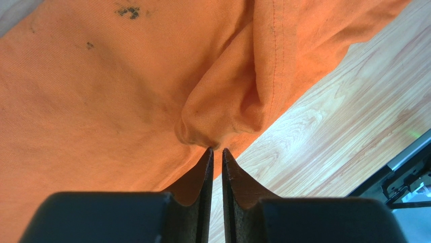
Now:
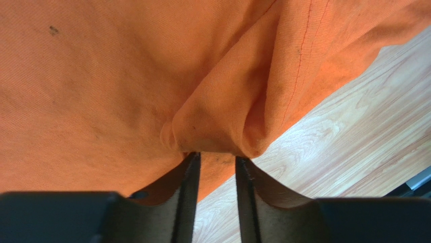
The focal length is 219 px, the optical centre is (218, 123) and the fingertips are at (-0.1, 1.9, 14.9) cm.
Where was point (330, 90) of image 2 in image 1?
[311, 83]
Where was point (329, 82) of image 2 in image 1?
[309, 76]
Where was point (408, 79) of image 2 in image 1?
[376, 71]
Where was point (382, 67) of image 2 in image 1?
[353, 61]
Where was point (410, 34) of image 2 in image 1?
[371, 33]
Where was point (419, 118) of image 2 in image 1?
[390, 105]
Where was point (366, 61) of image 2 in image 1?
[338, 57]
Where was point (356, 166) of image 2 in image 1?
[341, 150]
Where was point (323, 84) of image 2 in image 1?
[304, 78]
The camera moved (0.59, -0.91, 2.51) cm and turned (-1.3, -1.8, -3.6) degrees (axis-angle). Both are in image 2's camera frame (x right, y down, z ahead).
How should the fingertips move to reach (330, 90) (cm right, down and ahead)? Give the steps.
Match in image 1: (311, 83)
Lens distortion: small
Without the rotation = (311, 83) rotated by (1.3, 1.8, 3.6) degrees = (322, 83)
Shift in x = 322 - 330 = -8 px, too small to triangulate
Depth by eye: about 15.6 cm
Right of the camera = (x - centre x) * depth / focal length = (330 - 218) * 15.6 / 219 = 8.0 cm
Down from the camera = (y - centre y) * depth / focal length = (90 - 123) * 15.6 / 219 = -2.4 cm
From the fingertips = (right, down, depth) - fingertips = (8.0, -2.4, 15.6) - (-0.1, 1.9, 14.9) = (8.1, -4.3, 0.7) cm
Between the fingers? no
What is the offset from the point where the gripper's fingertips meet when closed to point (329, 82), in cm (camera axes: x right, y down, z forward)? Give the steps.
Match in image 1: (309, 76)
Lens distortion: small
Without the rotation = (309, 76) rotated by (1.3, 1.8, 3.6) degrees = (321, 76)
Shift in x = 321 - 329 = -8 px, too small to triangulate
Depth by eye: about 15.2 cm
Right of the camera = (x - centre x) * depth / focal length = (329 - 218) * 15.2 / 219 = 7.7 cm
Down from the camera = (y - centre y) * depth / focal length = (82 - 123) * 15.2 / 219 = -2.8 cm
From the fingertips = (right, down, depth) - fingertips = (7.7, -2.8, 15.2) - (-0.1, 1.9, 14.9) = (7.8, -4.7, 0.3) cm
Between the fingers? no
